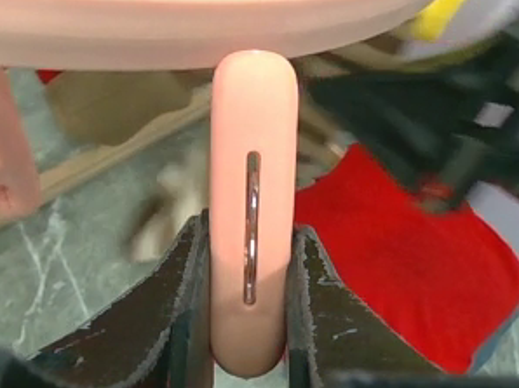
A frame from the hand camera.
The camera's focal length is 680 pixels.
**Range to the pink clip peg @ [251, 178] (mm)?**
The camera is 120 millimeters from the pink clip peg @ [251, 178].

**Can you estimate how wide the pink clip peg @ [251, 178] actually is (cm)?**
Somewhere near 1.4 centimeters.

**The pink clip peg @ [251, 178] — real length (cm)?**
That's around 5.7 centimeters.

